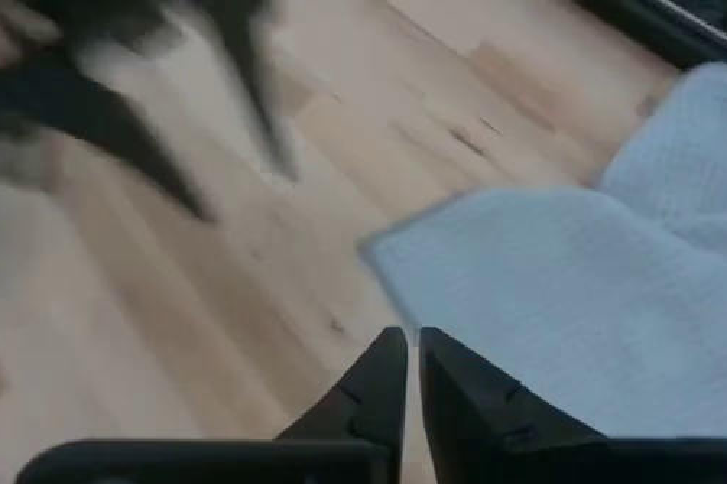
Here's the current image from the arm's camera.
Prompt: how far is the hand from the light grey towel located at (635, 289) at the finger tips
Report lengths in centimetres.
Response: around 23.1 cm

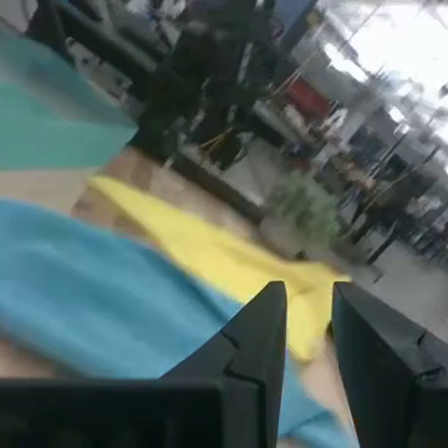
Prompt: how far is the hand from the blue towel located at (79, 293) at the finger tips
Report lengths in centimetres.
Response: around 26.1 cm

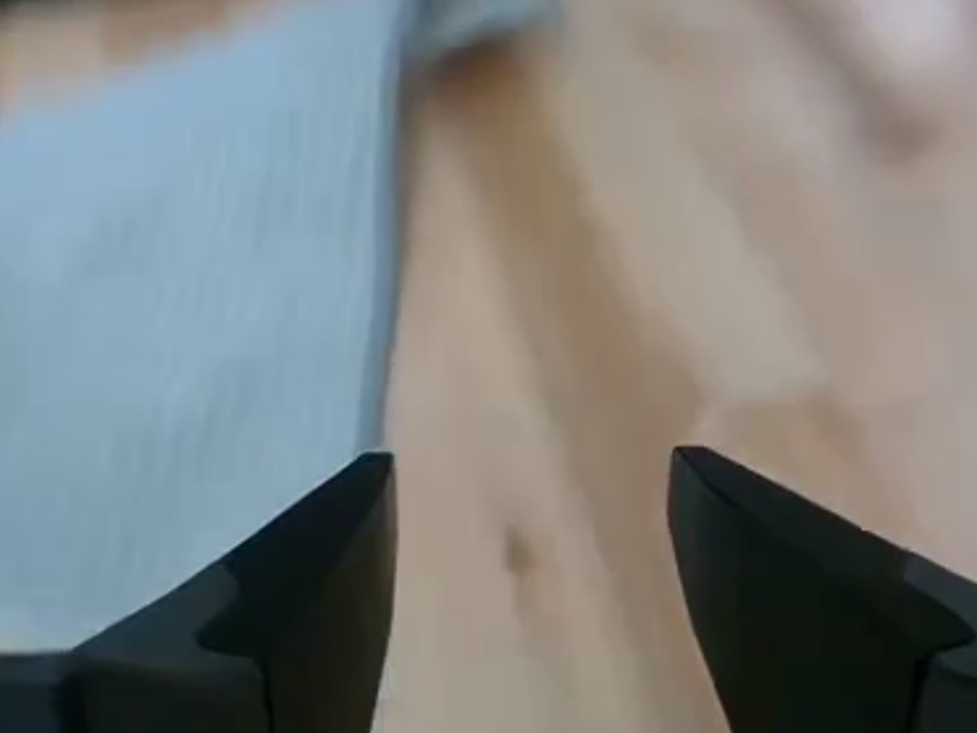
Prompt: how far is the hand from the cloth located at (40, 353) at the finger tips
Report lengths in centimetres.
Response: around 22.7 cm

